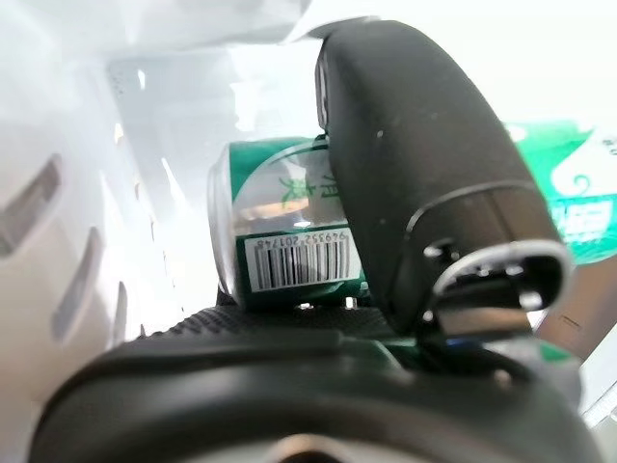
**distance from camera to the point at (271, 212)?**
Approximately 2.9 inches.

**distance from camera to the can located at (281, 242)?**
Approximately 2.9 inches.

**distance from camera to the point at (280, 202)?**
Approximately 2.9 inches.

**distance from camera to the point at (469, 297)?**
Approximately 2.2 inches.

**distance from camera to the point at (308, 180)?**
Approximately 2.9 inches.

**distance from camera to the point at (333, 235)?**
Approximately 2.9 inches.

